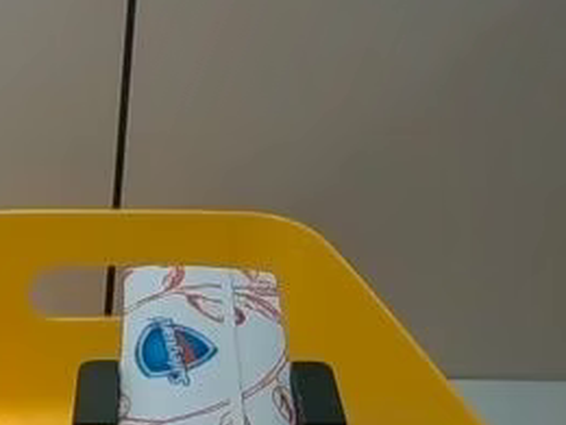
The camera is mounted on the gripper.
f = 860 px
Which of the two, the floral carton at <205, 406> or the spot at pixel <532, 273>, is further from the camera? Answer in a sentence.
The farther one is the spot at pixel <532, 273>.

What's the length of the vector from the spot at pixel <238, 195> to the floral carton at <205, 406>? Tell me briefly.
30.8 cm

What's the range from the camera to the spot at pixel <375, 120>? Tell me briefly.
Approximately 45.9 cm.

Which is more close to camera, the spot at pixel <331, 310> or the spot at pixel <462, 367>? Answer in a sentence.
The spot at pixel <331, 310> sits closer.

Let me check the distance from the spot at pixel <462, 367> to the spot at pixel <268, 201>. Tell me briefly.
Best guess: 17.1 cm.

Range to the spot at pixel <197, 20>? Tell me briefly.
Approximately 41.6 cm.

